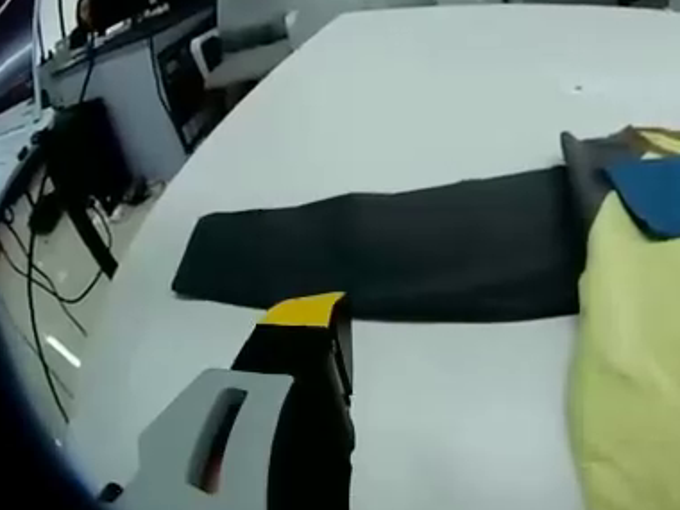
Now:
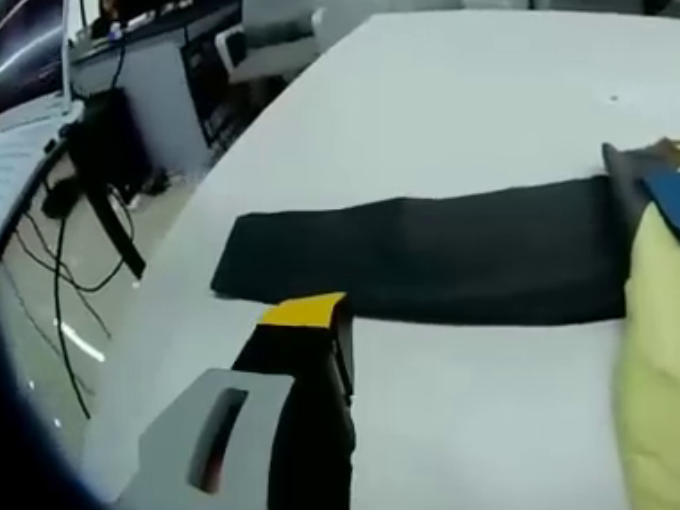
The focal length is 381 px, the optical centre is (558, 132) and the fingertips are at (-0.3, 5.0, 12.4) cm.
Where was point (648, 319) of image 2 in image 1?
[604, 314]
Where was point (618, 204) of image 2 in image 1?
[575, 195]
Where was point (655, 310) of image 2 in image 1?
[612, 305]
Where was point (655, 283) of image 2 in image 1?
[613, 276]
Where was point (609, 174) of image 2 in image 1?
[567, 164]
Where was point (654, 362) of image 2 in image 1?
[609, 359]
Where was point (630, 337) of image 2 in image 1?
[584, 333]
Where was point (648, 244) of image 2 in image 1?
[606, 235]
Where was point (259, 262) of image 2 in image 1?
[220, 263]
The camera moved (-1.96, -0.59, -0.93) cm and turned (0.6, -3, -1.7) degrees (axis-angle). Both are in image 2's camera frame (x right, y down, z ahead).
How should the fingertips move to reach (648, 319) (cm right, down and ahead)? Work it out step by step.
Match in image 1: (604, 314)
Lens distortion: too large to triangulate
Estimated depth: about 19.3 cm
Right of the camera: about 5.1 cm
Down from the camera: about 10.6 cm
From the fingertips = (right, down, depth) - fingertips = (5.1, 10.6, 19.3) - (-0.3, 5.0, 12.4) = (5.4, 5.6, 6.9) cm
Is that point where the fingertips would close? no
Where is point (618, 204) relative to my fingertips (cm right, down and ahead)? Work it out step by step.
Match in image 1: (575, 195)
Lens distortion: small
Without the rotation = (575, 195) rotated by (-0.6, 3, 1.7) degrees = (593, 200)
Disparity in x = 593 - 618 = -25 px
Pixels from centre = 593 - 558 = 35 px
Depth = (focal length * move right - pixels from centre * move ahead) / disparity = (381 * (-1.96) - 35 * (-0.93)) / (-25) = (-746.76 - (-32.55)) / (-25) = -714.21 / (-25) = 28.6 cm
Right of the camera: about 4.6 cm
Down from the camera: about 5.6 cm
From the fingertips = (right, down, depth) - fingertips = (4.6, 5.6, 28.6) - (-0.3, 5.0, 12.4) = (4.9, 0.6, 16.2) cm
Is that point where the fingertips would close? no
